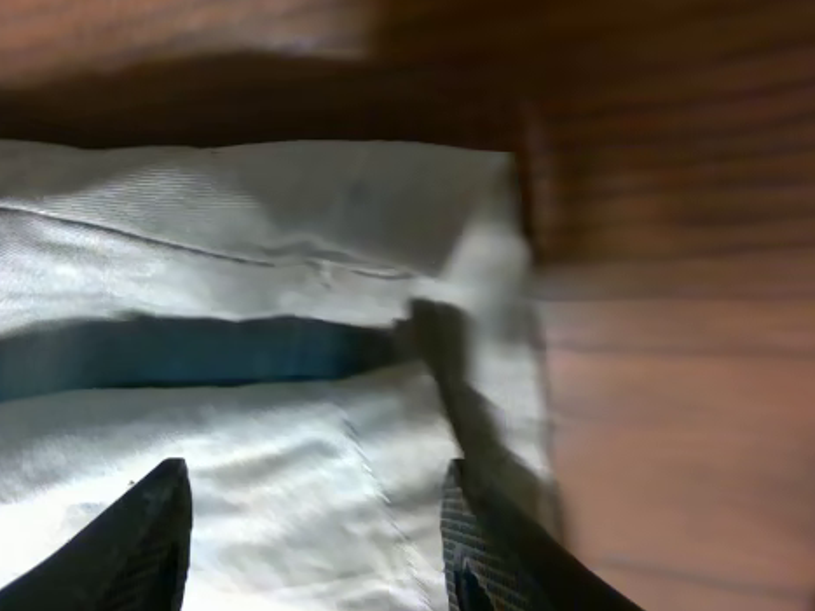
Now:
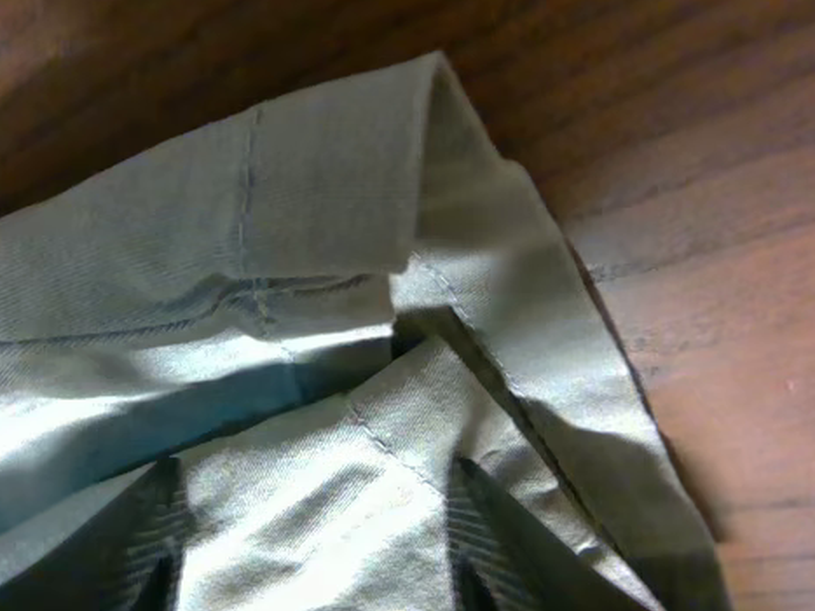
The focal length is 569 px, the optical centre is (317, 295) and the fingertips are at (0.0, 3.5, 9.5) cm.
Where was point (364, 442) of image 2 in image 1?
[337, 422]
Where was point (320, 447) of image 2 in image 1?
[299, 415]
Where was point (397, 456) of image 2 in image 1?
[358, 444]
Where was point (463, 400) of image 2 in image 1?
[427, 417]
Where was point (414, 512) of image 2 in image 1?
[351, 493]
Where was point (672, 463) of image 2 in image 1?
[553, 503]
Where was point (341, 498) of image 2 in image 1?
[298, 464]
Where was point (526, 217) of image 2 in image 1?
[515, 281]
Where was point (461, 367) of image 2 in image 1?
[434, 389]
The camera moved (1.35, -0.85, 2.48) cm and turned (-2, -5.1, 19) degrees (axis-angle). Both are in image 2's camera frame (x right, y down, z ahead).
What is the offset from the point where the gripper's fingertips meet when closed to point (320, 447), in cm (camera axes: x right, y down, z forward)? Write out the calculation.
Same point in image 1: (299, 415)
Lens distortion: small
Corrected for the turn = (299, 415) rotated by (2, 5.1, -19) degrees = (385, 386)
Parallax in x = 385 - 320 = 65 px
Pixels from centre = 385 - 317 = 68 px
Depth = (focal length · move right - pixels from centre · move ahead) / parallax = (569 · 1.35 - 68 · 2.48) / 65 = (768.15 - 168.64) / 65 = 599.51 / 65 = 9.2 cm
Right of the camera = (x - centre x) · depth / focal length = (320 - 317) · 9.2 / 569 = 0.0 cm
Down from the camera = (y - centre y) · depth / focal length = (447 - 295) · 9.2 / 569 = 2.5 cm
Offset = (right, down, depth) - fingertips = (0.0, 2.5, 9.2) - (0.0, 3.5, 9.5) = (0.0, -1.0, -0.3) cm
Is that point where the fingertips would close? maybe
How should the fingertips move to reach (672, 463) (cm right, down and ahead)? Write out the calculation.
Same point in image 1: (553, 503)
Lens distortion: small
Corrected for the turn = (553, 503) rotated by (2, 5.1, -19) degrees = (666, 391)
Parallax in y = 391 - 463 = -72 px
Pixels from centre = 391 - 295 = 96 px
Depth = (focal length · move down - pixels from centre · move ahead) / parallax = (569 · (-0.85) - 96 · 2.48) / (-72) = (-483.65 - 238.08) / (-72) = -721.73 / (-72) = 10.0 cm
Right of the camera = (x - centre x) · depth / focal length = (672 - 317) · 10.0 / 569 = 6.2 cm
Down from the camera = (y - centre y) · depth / focal length = (463 - 295) · 10.0 / 569 = 3.0 cm
Offset = (right, down, depth) - fingertips = (6.2, 3.0, 10.0) - (0.0, 3.5, 9.5) = (6.2, -0.5, 0.5) cm
Is that point where the fingertips would close? no
